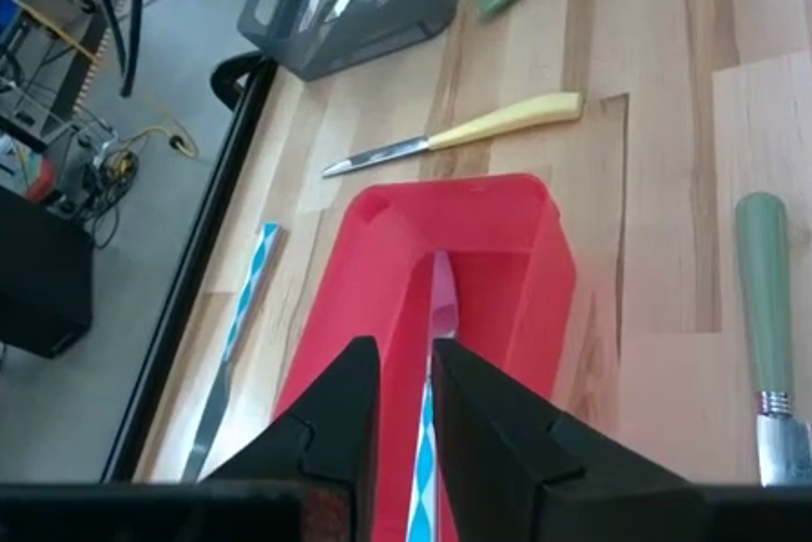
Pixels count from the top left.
the blade @ (787, 463) relative offset (hand frame): right by 160 mm, down by 97 mm, forward by 91 mm
the blue-and-white handle @ (267, 238) side relative to gripper (left/right): left
the yellow knife @ (553, 107) lateral position vs fingertips: right by 116 mm
